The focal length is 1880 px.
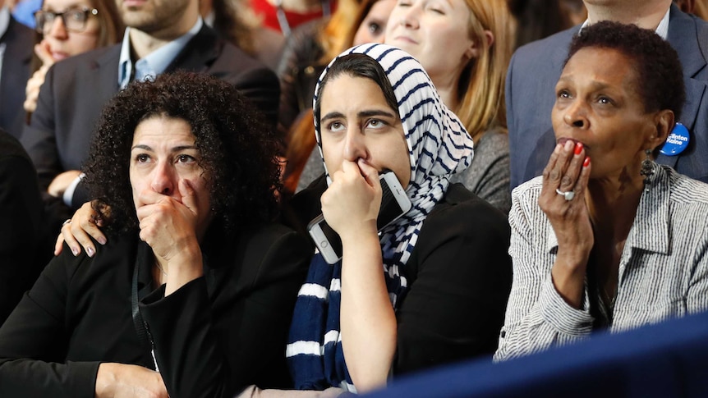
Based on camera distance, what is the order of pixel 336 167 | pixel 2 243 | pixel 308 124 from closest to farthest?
1. pixel 336 167
2. pixel 2 243
3. pixel 308 124

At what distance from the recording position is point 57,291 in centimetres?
442

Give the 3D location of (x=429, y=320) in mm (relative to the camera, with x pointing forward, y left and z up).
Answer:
(3746, -149, -242)

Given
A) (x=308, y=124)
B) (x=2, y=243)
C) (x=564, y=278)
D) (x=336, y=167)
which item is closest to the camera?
(x=564, y=278)

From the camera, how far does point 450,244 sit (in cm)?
389

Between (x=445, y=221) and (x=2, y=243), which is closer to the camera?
(x=445, y=221)

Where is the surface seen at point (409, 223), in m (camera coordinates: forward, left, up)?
(4.18, -0.12, -0.05)

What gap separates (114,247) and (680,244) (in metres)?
1.52

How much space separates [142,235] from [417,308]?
2.33ft

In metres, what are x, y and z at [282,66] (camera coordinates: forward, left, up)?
(7.88, 0.30, 0.55)

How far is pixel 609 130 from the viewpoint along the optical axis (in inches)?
147

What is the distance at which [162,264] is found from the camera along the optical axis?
4410mm

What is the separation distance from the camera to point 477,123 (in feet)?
18.8

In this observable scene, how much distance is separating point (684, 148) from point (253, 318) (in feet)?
3.56

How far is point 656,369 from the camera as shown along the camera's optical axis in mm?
1430

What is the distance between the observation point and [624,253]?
3.60 metres

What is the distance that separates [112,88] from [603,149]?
3.44 meters

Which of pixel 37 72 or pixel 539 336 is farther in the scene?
pixel 37 72

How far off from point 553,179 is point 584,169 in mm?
60

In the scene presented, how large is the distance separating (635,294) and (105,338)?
4.45 ft

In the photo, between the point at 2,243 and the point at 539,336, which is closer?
the point at 539,336

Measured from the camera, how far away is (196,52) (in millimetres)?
6895

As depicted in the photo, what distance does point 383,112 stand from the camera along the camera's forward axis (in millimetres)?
4121
